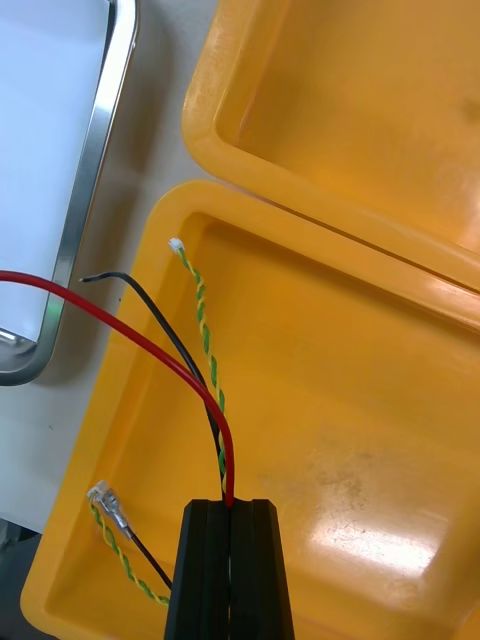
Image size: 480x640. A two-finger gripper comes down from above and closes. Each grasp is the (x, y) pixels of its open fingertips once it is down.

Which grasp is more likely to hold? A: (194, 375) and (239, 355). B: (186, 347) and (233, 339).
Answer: A

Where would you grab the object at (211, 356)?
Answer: [[189, 348], [234, 359]]

